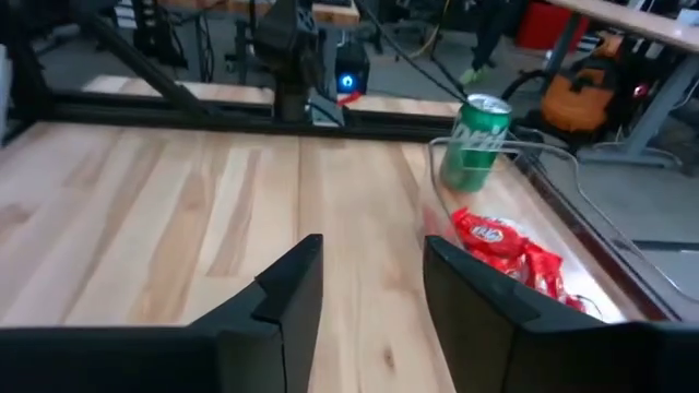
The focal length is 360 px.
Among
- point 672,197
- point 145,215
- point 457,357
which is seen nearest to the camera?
point 457,357

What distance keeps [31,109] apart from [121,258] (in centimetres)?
33.4

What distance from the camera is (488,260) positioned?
0.360 metres

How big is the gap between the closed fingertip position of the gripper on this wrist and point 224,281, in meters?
0.263

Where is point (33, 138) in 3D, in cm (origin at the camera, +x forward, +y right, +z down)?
(47.7, -42.6, -7.6)

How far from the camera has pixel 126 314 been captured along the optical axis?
0.959 ft

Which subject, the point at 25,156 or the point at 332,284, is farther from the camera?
the point at 25,156

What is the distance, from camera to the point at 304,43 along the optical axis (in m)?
0.472

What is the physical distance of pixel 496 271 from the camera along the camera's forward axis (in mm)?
81

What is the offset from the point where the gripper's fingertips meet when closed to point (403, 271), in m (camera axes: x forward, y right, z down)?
(0.259, 0.046, 0.061)

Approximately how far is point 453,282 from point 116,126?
0.594 meters

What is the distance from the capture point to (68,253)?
1.092ft

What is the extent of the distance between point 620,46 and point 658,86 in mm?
660

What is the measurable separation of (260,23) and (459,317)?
0.491m

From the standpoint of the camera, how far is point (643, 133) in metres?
2.482

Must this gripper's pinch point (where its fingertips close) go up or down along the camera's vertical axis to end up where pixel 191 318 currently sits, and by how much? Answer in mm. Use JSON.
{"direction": "down", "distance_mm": 85}

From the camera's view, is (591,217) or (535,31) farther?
(535,31)

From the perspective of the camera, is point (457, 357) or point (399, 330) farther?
point (399, 330)

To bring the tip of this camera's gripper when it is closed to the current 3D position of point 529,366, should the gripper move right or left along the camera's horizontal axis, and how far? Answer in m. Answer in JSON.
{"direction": "right", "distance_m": 0.018}

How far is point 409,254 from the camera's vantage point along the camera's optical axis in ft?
1.274

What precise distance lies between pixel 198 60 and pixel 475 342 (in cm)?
185.4

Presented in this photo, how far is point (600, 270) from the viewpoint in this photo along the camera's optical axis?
40.3 cm

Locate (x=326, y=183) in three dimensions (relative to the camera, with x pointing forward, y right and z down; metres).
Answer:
(0.475, -0.030, -0.014)

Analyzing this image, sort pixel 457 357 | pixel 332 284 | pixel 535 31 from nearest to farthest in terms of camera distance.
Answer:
pixel 457 357, pixel 332 284, pixel 535 31

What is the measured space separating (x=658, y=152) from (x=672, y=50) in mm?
715

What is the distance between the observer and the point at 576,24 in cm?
295.9

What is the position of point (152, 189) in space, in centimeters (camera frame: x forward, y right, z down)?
(42.1, -23.3, -0.6)
